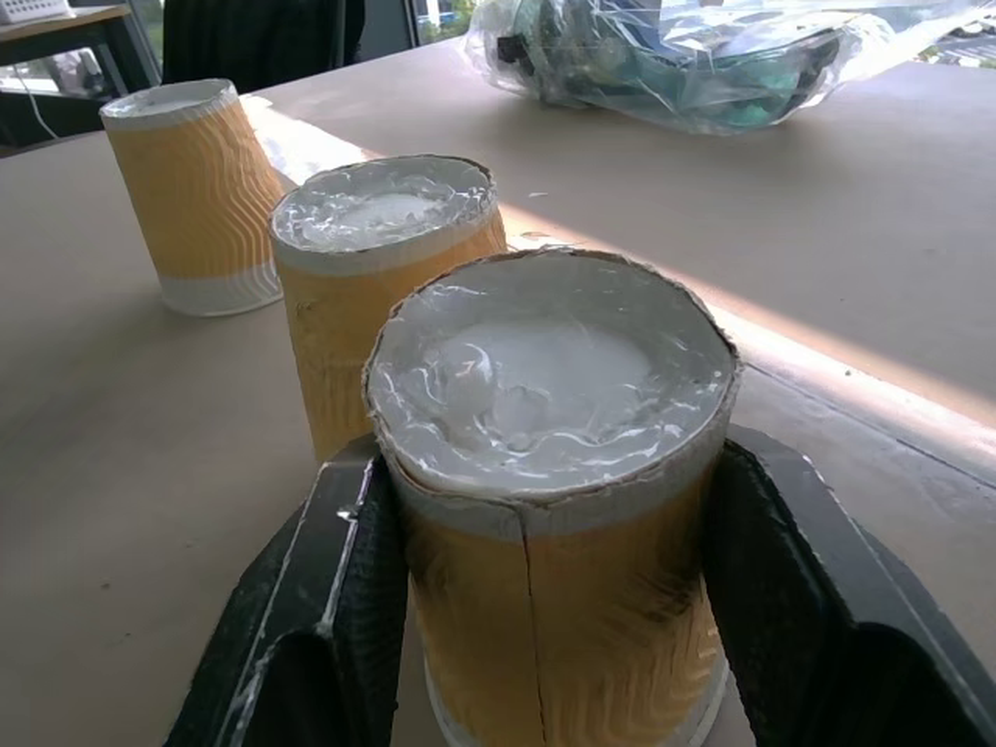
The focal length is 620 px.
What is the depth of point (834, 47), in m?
0.345
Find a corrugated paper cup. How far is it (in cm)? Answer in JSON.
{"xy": [551, 389], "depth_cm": 8.5}
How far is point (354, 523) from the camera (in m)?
0.073
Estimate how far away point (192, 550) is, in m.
0.175
